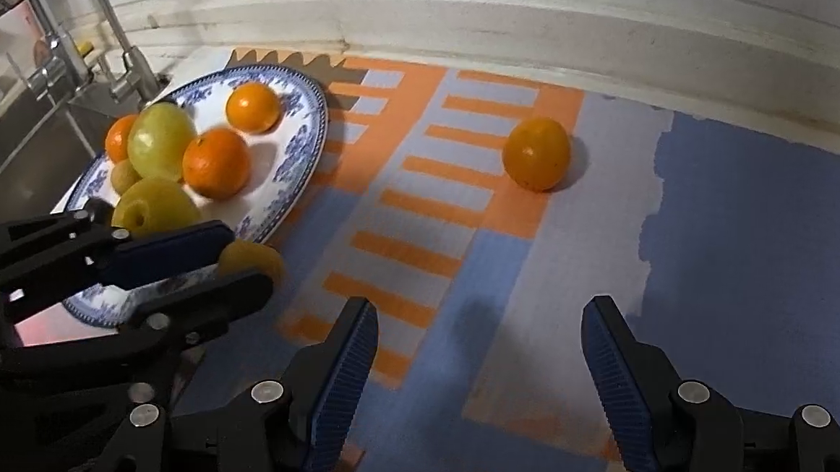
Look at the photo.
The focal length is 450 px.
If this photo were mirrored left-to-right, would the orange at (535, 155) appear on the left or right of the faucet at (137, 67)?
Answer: left
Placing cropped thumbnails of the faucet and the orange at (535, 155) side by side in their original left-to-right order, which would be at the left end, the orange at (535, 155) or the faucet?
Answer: the faucet
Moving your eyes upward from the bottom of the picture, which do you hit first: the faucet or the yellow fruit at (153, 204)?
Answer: the yellow fruit
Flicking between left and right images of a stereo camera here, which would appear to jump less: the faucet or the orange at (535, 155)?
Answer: the faucet
